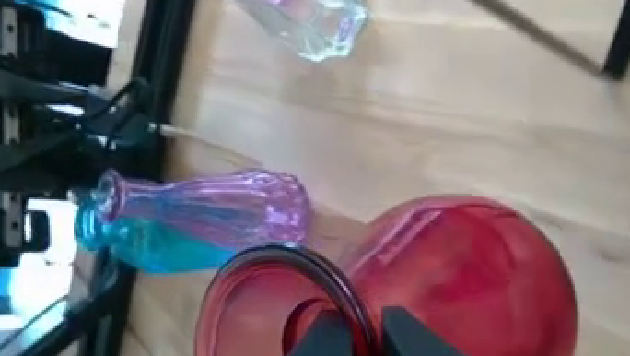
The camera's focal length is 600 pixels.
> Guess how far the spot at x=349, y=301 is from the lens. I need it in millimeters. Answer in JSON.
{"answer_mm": 100}
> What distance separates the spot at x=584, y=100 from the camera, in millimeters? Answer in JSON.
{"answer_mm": 309}
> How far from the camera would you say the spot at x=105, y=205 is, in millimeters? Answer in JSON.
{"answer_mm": 382}
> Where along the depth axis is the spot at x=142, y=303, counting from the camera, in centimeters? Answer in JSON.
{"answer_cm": 63}
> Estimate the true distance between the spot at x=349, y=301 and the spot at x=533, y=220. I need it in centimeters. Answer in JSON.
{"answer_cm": 25}
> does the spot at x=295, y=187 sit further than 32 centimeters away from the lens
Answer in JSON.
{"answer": true}
